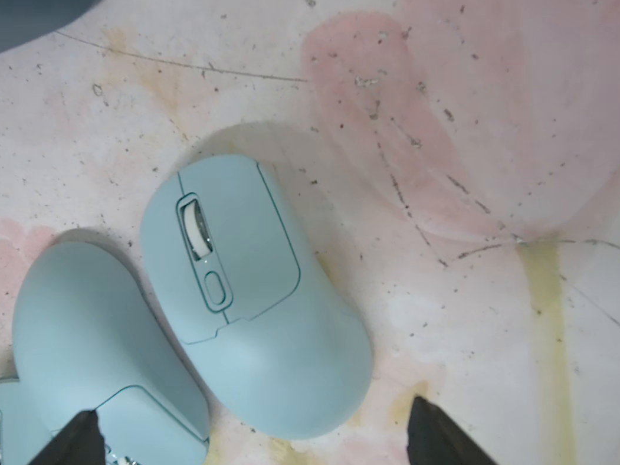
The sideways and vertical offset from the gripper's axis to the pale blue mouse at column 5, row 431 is 11.2 centimeters left and 7.5 centimeters down.
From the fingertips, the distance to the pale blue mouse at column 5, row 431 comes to 14.5 centimeters.
